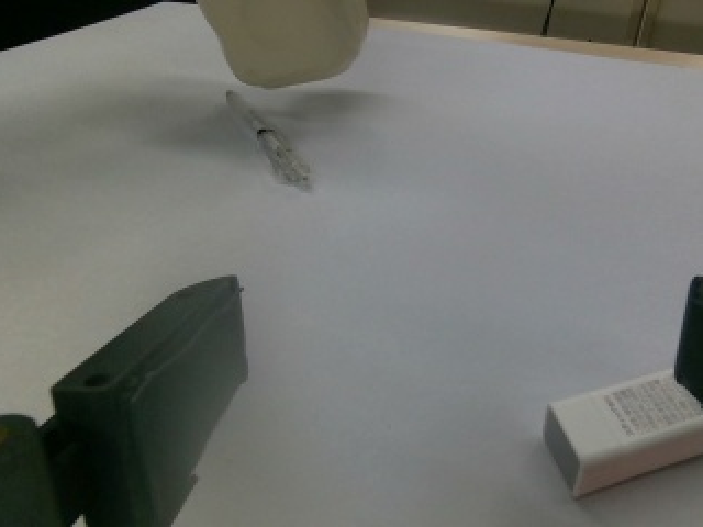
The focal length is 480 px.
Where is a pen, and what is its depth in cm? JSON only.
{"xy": [288, 167], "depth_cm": 27.0}
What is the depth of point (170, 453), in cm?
6.3
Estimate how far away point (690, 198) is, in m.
0.233
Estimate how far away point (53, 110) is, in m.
0.348
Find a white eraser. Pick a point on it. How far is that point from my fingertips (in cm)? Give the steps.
Where the fingertips would meet: pixel (454, 290), depth ≈ 11.2 cm
White eraser: pixel (622, 431), depth ≈ 12.2 cm
Forward = object depth − fingertip depth = 12.2 − 11.2 = 1.0 cm
Right of the fingertips ≈ 4.4 cm
Down from the fingertips ≈ 3.7 cm
Distance = √(forward² + right² + down²) = √(1.0² + 4.4² + 3.7²) = 5.8 cm
